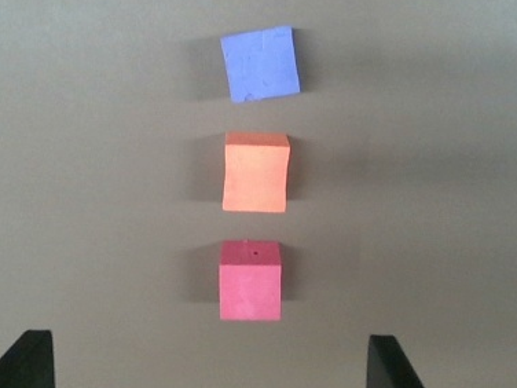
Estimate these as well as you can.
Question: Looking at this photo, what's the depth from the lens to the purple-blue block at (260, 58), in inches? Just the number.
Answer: 18.3

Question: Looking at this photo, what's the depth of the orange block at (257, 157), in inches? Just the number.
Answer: 19.3

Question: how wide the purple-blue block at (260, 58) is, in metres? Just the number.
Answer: 0.059

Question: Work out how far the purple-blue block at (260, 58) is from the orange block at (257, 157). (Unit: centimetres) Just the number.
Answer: 8.9

